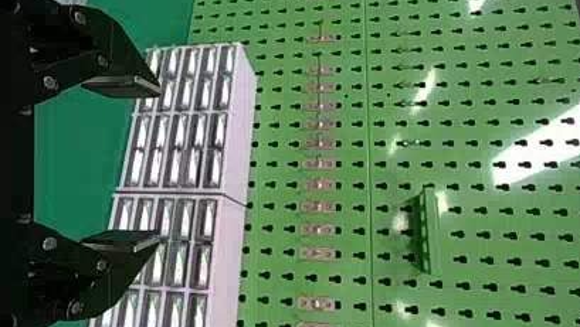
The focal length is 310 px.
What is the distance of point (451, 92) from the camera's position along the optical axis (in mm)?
712

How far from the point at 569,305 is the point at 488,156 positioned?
308mm

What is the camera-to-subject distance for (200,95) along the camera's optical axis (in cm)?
63.5

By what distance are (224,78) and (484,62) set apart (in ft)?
1.99

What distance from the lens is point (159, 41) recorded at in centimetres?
74.1

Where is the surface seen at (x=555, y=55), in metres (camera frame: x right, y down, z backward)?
(0.613, -0.250, -0.700)

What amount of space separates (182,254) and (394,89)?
58.9 centimetres

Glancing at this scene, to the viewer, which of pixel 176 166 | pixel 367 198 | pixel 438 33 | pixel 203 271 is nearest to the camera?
pixel 203 271

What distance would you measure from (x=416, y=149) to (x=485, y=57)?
0.29 m

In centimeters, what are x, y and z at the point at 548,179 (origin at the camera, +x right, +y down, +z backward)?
(53.6, 3.3, -62.8)

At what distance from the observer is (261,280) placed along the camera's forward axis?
651 mm

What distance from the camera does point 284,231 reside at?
2.218 ft

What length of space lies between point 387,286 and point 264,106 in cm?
49.7

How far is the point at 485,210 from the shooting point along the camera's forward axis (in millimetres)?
636

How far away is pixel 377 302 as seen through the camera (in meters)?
0.61

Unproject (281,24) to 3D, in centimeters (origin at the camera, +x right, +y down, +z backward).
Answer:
(-2.4, -38.5, -84.7)

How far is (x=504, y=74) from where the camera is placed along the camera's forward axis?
2.315 ft

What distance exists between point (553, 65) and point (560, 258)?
0.43 metres

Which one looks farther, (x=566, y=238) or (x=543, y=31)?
(x=543, y=31)

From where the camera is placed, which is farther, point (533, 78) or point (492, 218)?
point (533, 78)

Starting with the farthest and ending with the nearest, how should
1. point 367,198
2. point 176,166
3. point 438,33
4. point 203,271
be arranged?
point 438,33, point 367,198, point 176,166, point 203,271

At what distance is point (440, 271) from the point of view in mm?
541

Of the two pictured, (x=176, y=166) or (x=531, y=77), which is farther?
(x=531, y=77)
